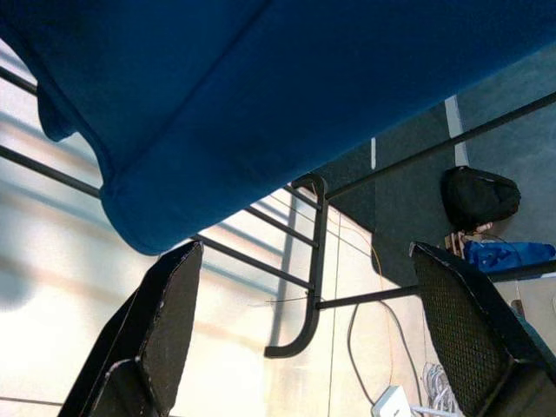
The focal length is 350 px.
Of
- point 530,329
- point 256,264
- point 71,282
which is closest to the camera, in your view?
point 530,329

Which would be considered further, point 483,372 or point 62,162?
point 62,162

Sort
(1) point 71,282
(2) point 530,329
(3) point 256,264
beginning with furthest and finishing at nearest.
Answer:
(3) point 256,264
(1) point 71,282
(2) point 530,329

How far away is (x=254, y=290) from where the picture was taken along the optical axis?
777 mm

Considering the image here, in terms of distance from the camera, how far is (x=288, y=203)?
967mm

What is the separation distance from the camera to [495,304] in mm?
79

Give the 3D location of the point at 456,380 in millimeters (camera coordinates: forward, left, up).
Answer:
(88, -45, -44)

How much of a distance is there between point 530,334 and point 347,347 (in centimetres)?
92.7

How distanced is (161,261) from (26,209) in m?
0.54

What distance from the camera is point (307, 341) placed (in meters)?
0.76

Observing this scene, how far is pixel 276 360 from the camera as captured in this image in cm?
76.5

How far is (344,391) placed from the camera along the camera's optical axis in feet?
2.86

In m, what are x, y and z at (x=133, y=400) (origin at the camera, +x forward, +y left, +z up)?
(0.071, 0.029, -0.040)

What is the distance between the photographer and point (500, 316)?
2.96 inches

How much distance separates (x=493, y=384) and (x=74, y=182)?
580 mm

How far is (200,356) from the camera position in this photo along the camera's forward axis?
643mm

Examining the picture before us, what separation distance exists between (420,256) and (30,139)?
0.63 metres

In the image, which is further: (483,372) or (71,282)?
(71,282)

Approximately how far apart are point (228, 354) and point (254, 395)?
0.10 metres

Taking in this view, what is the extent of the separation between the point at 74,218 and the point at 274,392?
0.52 m

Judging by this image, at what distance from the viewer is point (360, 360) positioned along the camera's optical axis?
3.076 feet

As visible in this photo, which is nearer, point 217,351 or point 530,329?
point 530,329

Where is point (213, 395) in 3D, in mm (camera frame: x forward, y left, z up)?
(640, 115, -347)
